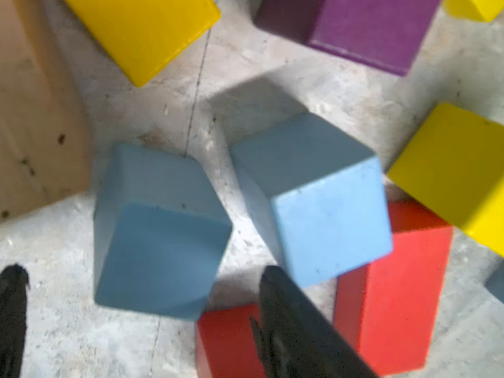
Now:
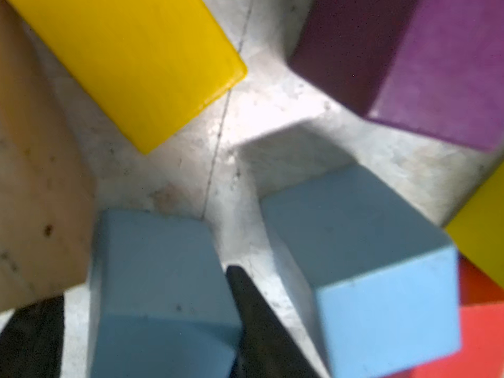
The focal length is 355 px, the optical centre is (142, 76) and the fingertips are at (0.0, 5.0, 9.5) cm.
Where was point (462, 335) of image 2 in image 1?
[394, 241]
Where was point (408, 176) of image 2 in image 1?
[355, 124]
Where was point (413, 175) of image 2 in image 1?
[359, 123]
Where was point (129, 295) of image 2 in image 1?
[142, 190]
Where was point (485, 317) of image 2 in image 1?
[420, 242]
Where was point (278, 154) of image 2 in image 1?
[247, 101]
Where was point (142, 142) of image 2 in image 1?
[136, 75]
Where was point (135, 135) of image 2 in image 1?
[130, 69]
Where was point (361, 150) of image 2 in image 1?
[315, 100]
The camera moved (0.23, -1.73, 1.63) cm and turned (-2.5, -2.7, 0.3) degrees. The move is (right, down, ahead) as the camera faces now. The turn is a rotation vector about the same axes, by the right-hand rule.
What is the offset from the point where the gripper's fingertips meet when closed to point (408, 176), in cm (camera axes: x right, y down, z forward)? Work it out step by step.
In image 1: (355, 124)
Lens distortion: small
With the camera's turn undone = (355, 124) rotated by (2.5, 2.7, -0.3) degrees = (378, 108)
Parallax in y = 108 - 176 = -68 px
Pixels from centre = 108 - 76 = 32 px
Depth = (focal length · move down - pixels from centre · move ahead) / parallax = (355 · (-1.73) - 32 · 1.63) / (-68) = (-614.15 - 52.16) / (-68) = -666.31 / (-68) = 9.8 cm
Right of the camera ≈ 7.4 cm
Down from the camera ≈ 2.6 cm
From the fingertips = (right, down, depth) - fingertips = (7.4, 2.6, 9.8) - (0.0, 5.0, 9.5) = (7.4, -2.4, 0.3) cm
Is that point where the fingertips would close? no
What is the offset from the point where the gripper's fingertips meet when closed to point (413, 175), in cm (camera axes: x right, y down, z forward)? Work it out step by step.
In image 1: (359, 123)
Lens distortion: small
With the camera's turn undone = (359, 123) rotated by (2.5, 2.7, -0.3) degrees = (382, 107)
Parallax in y = 107 - 175 = -68 px
Pixels from centre = 107 - 76 = 31 px
Depth = (focal length · move down - pixels from centre · move ahead) / parallax = (355 · (-1.73) - 31 · 1.63) / (-68) = (-614.15 - 50.53) / (-68) = -664.68 / (-68) = 9.8 cm
Right of the camera = (x - centre x) · depth / focal length = (413 - 142) · 9.8 / 355 = 7.5 cm
Down from the camera = (y - centre y) · depth / focal length = (175 - 76) · 9.8 / 355 = 2.7 cm
From the fingertips = (right, down, depth) - fingertips = (7.5, 2.7, 9.8) - (0.0, 5.0, 9.5) = (7.5, -2.3, 0.3) cm
Is that point where the fingertips would close? no
